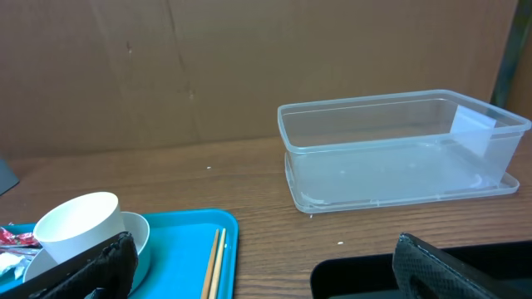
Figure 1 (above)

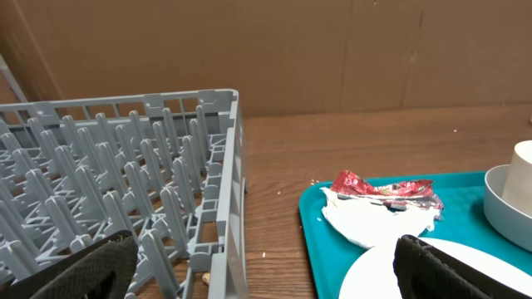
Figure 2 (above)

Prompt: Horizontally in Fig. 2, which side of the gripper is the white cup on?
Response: right

